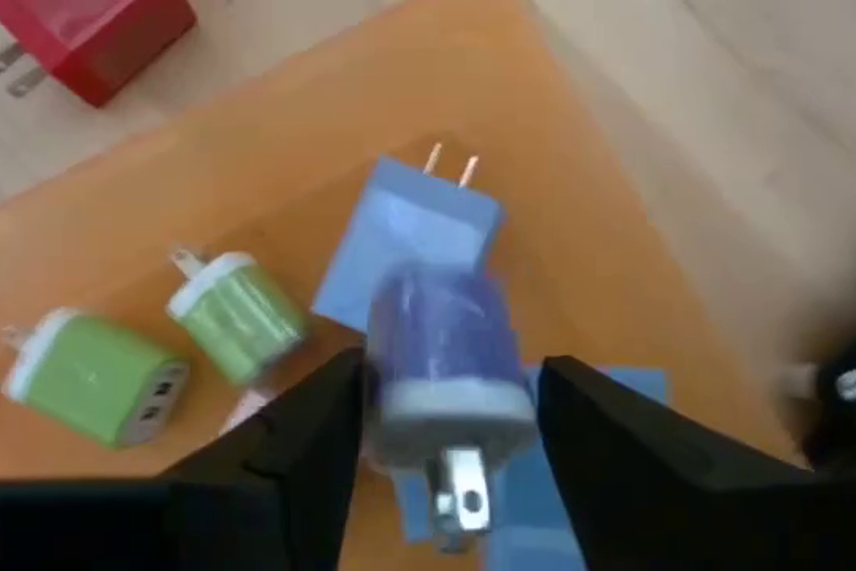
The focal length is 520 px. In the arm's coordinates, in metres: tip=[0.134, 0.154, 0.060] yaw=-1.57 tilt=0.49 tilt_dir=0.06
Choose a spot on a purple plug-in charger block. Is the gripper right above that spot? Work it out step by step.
Purple plug-in charger block: at (441, 357)
Spot straight below the gripper: (456, 369)
Error right in the picture ≈ -0.003 m
Error up in the picture ≈ 0.003 m
Picture right, in the arm's axes = (cos(yaw), sin(yaw)) = (cos(-1.57), sin(-1.57)) = (0.001, -1.000)
Picture up, in the arm's axes = (-sin(yaw), cos(yaw)) = (1.000, 0.001)
Move = error right · picture right + error up · picture up = -0.003 · (0.001, -1.000) + 0.003 · (1.000, 0.001) = (0.003, 0.003) m
Goal = tip + move = (0.134, 0.154) + (0.003, 0.003) = (0.137, 0.157) m
Distance to move = √(0.003² + 0.003²) = 0.004 m
Lined up (within 0.02 m)? 0.004 < 0.02, so yes
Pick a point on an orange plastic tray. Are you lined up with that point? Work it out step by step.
Orange plastic tray: at (584, 206)
Spot straight below the gripper: (456, 369)
Error right in the picture ≈ 0.054 m
Error up in the picture ≈ 0.058 m
Picture right, in the arm's axes = (cos(yaw), sin(yaw)) = (cos(-1.57), sin(-1.57)) = (0.001, -1.000)
Picture up, in the arm's axes = (-sin(yaw), cos(yaw)) = (1.000, 0.001)
Move = error right · picture right + error up · picture up = 0.054 · (0.001, -1.000) + 0.058 · (1.000, 0.001) = (0.058, -0.054) m
Goal = tip + move = (0.134, 0.154) + (0.058, -0.054) = (0.192, 0.100) m
Distance to move = √(0.058² + (-0.054)²) = 0.079 m
Lined up (within 0.02 m)? 0.079 ≥ 0.02, so no
